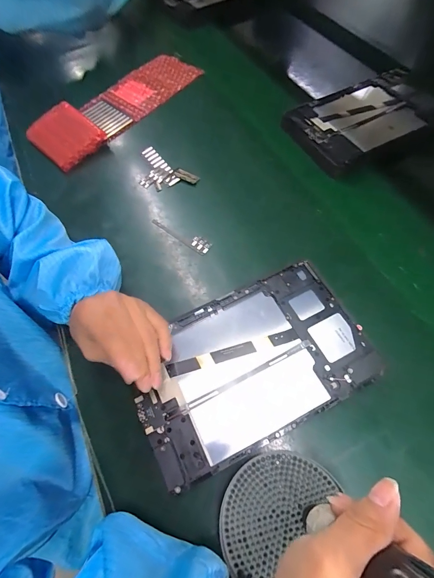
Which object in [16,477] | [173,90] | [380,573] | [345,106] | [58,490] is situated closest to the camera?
[380,573]

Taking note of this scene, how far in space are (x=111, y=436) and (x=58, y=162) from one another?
43.1 cm

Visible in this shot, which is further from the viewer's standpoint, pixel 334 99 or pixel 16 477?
pixel 334 99

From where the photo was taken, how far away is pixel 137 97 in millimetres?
561

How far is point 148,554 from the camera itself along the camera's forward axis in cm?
24.1

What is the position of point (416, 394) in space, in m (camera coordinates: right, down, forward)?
(0.203, 0.108, 0.301)

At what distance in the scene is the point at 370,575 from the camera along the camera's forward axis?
15.0 cm

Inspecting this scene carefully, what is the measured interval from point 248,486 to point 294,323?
164 mm

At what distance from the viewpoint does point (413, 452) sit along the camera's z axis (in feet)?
0.91

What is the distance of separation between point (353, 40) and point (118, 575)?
0.94m

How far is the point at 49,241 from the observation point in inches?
13.29

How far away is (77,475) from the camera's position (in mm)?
351

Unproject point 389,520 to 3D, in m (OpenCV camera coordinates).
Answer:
(0.092, 0.124, 0.158)

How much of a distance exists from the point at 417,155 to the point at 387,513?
594 millimetres

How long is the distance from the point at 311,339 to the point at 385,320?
9.9 cm

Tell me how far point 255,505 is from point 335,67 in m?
0.78

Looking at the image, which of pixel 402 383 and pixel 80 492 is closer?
pixel 402 383

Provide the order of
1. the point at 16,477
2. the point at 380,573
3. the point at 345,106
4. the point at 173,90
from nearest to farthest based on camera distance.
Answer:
1. the point at 380,573
2. the point at 16,477
3. the point at 345,106
4. the point at 173,90

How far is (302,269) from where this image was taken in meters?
0.35

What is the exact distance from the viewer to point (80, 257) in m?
0.32

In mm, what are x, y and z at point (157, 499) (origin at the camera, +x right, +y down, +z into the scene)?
(-57, 202, 284)

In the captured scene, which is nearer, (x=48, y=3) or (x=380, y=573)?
(x=380, y=573)

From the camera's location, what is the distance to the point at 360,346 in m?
0.31
